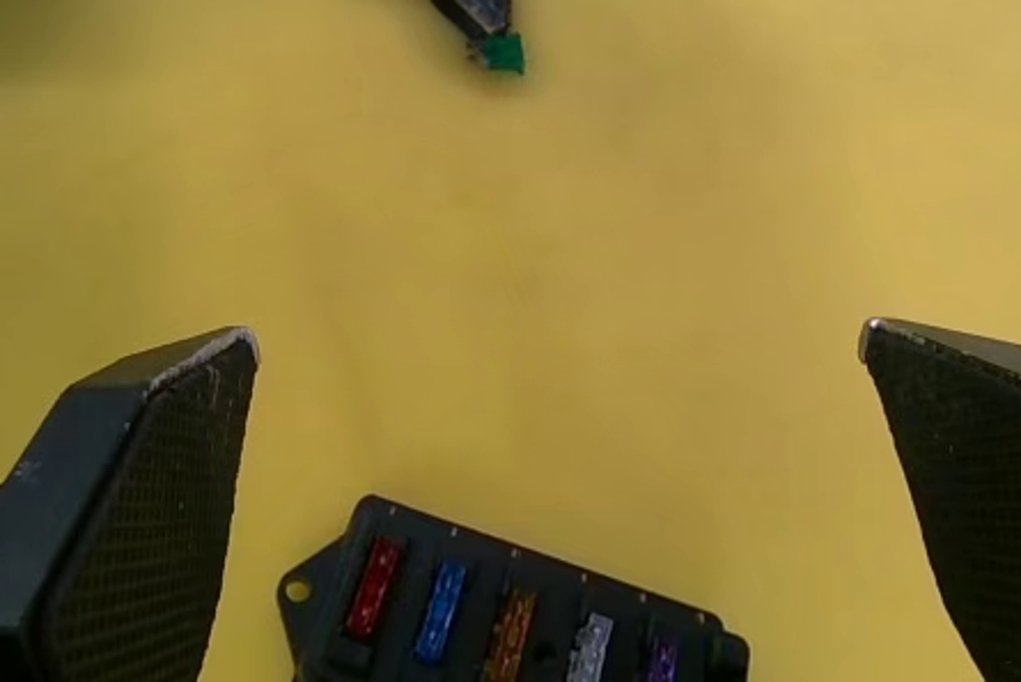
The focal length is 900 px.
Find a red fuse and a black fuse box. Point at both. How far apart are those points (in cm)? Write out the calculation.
Red fuse: at (382, 566), depth ≈ 18.6 cm
Black fuse box: at (460, 653), depth ≈ 18.0 cm
Gap across the image ≈ 2.3 cm
Depth gap = 18.6 - 18.0 = 0.6 cm
Total distance = √(gap across the image² + depth gap²) = √(2.3² + 0.6²) = 2.4 cm
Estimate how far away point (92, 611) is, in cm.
6.2
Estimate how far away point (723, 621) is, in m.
0.21
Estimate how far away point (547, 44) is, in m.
0.30
